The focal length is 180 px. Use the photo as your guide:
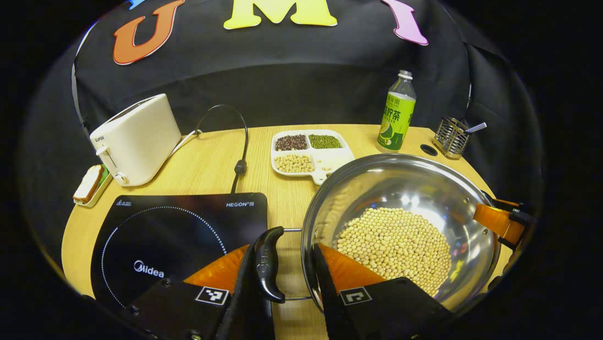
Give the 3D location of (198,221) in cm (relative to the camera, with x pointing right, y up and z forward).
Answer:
(-12.2, -7.0, 17.5)

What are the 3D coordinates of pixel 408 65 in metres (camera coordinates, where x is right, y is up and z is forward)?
(0.384, 0.411, 0.426)

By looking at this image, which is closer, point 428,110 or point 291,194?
point 291,194

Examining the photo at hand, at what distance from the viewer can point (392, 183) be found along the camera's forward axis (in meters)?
0.22

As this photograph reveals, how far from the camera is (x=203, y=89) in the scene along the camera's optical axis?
1.359 ft

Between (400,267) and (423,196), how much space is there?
0.407ft

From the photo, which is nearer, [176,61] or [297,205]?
[297,205]

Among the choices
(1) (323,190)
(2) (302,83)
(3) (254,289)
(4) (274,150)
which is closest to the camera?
(3) (254,289)

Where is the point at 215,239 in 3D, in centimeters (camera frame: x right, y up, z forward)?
(-9.1, -8.5, 15.8)

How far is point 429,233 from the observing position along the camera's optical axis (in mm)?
186

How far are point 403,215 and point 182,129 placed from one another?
642mm

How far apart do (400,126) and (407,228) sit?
0.21 metres

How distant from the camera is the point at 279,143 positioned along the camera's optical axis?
1.133 ft

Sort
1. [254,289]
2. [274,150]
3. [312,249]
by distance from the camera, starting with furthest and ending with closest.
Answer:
[274,150], [312,249], [254,289]

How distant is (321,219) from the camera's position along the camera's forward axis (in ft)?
0.56

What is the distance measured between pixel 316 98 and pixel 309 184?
36.4 cm

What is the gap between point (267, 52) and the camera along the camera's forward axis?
0.39 m

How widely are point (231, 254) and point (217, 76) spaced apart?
1.689ft

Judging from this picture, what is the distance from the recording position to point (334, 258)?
11.4 centimetres

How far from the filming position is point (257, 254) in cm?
11.9

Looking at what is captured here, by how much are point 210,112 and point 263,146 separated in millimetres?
261

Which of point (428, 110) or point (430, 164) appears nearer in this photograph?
point (430, 164)

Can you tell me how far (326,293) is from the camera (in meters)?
0.08
